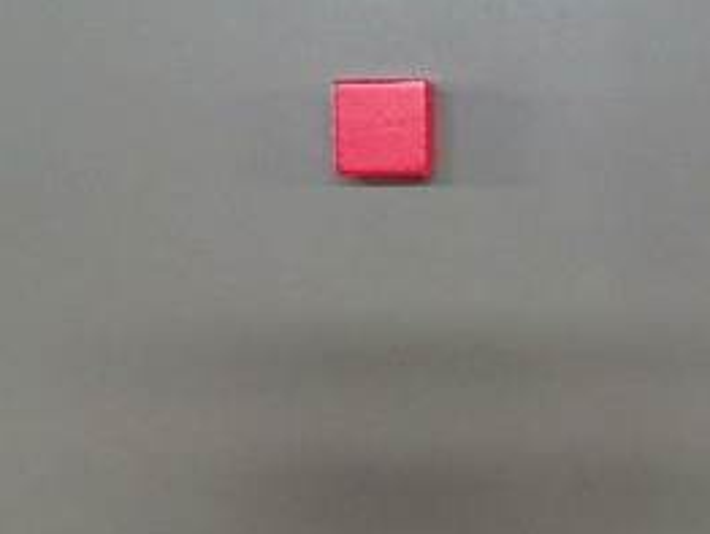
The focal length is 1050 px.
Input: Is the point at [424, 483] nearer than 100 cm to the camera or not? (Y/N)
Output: Y.
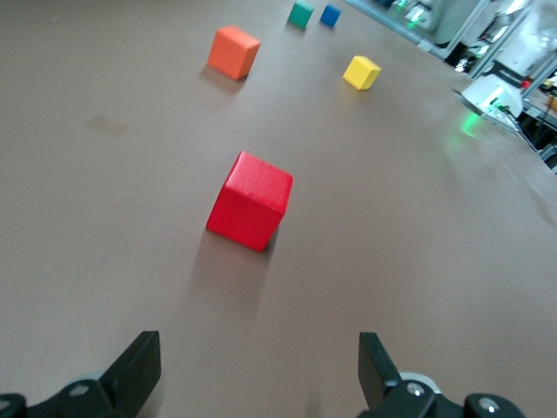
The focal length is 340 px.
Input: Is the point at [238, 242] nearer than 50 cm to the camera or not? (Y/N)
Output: Y.
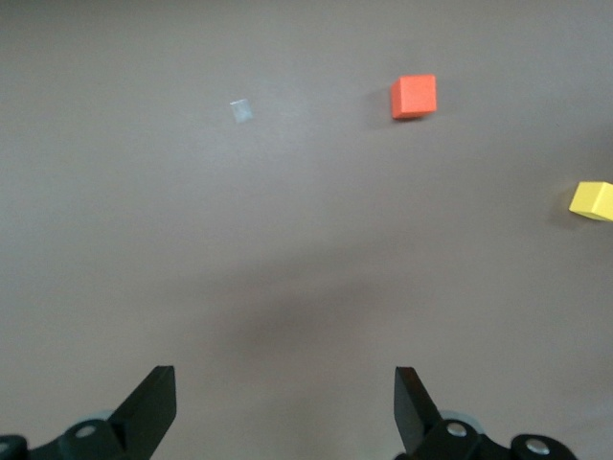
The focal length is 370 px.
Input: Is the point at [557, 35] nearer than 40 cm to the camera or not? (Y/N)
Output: N.
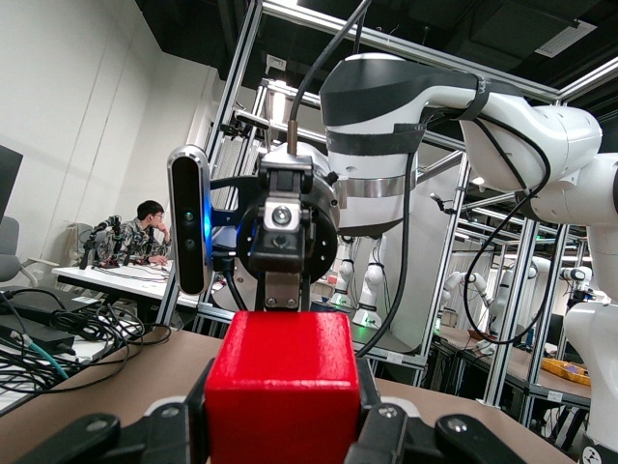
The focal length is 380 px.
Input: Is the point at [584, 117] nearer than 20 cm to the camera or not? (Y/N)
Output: N.
